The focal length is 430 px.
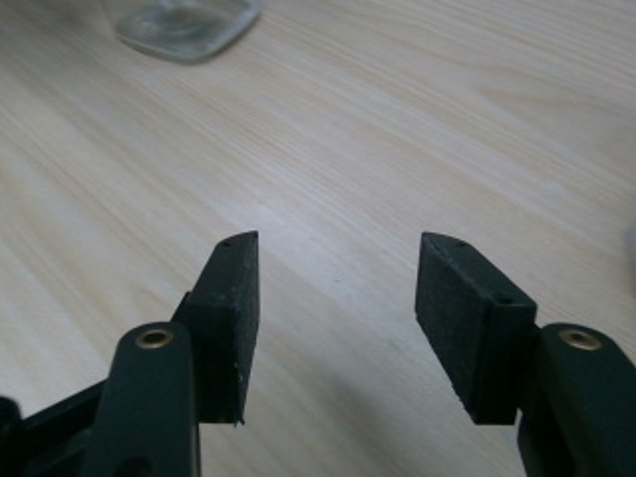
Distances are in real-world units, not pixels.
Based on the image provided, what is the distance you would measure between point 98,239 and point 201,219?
1.59 inches

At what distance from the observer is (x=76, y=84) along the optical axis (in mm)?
213

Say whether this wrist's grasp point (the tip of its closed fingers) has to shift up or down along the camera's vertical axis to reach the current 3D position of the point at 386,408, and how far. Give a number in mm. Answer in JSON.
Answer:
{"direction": "down", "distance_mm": 45}

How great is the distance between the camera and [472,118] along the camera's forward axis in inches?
7.90

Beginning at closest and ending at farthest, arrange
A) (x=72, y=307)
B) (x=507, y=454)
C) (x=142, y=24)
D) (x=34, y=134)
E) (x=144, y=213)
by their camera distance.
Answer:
(x=507, y=454)
(x=72, y=307)
(x=144, y=213)
(x=34, y=134)
(x=142, y=24)

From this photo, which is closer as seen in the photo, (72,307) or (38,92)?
(72,307)

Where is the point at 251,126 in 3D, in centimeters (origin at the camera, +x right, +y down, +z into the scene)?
(-3.1, -5.2, 19.7)

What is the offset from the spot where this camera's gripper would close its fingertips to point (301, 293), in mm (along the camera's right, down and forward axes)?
(-11, 13, 40)

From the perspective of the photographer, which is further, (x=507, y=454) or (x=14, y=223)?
(x=14, y=223)

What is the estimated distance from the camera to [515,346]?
7.2cm

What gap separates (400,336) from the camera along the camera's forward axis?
14.5 cm

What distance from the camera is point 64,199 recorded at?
0.570 ft

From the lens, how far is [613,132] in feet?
0.644

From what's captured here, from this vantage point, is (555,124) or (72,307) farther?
(555,124)

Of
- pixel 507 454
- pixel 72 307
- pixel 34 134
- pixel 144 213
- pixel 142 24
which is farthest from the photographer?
pixel 142 24

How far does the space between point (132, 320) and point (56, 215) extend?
6.1 cm

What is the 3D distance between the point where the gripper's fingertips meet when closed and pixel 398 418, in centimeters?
5.5

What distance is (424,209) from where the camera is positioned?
172 millimetres

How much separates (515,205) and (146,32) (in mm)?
209

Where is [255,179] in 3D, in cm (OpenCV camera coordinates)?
(-2.6, -2.5, 18.0)

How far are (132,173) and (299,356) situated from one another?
0.351ft

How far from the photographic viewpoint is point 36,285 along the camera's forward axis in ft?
0.502

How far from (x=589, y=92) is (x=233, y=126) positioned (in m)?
0.171

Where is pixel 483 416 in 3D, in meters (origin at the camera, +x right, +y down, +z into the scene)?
(0.029, 0.031, 0.076)

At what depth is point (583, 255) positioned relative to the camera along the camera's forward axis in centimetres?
16.2

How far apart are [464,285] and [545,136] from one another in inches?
5.83

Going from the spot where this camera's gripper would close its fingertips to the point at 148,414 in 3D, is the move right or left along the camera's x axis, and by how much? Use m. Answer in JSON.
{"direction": "left", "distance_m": 0.025}
